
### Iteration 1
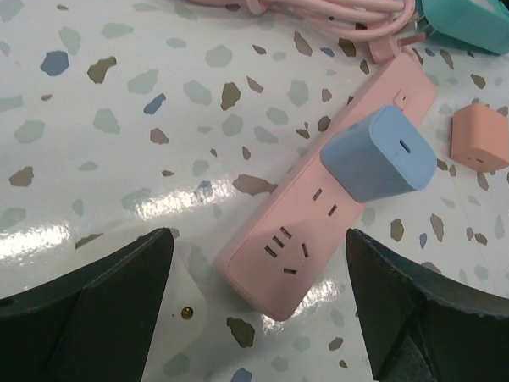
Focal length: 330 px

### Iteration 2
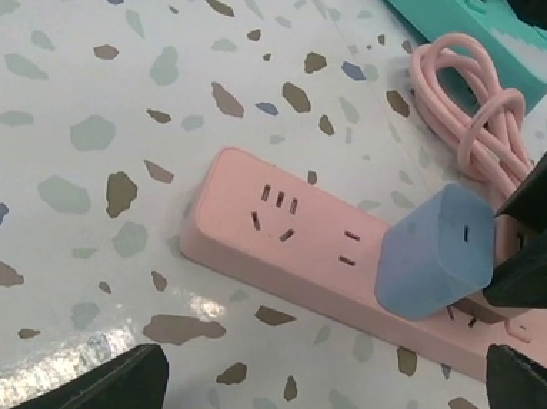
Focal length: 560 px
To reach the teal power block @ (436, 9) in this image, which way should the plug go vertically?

Up

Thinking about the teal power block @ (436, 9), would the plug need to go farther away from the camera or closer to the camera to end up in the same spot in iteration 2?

Farther

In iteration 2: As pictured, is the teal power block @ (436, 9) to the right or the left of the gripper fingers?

Right

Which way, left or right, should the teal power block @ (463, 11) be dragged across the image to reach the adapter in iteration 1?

Left

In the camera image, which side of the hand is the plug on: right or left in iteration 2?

Right

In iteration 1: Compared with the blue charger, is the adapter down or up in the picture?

Down

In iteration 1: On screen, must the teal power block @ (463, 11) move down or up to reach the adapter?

Down

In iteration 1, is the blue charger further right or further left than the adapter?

Right

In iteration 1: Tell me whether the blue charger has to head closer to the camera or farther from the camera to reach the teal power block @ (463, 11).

Farther

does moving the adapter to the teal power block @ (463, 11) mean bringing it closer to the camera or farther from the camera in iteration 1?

Farther

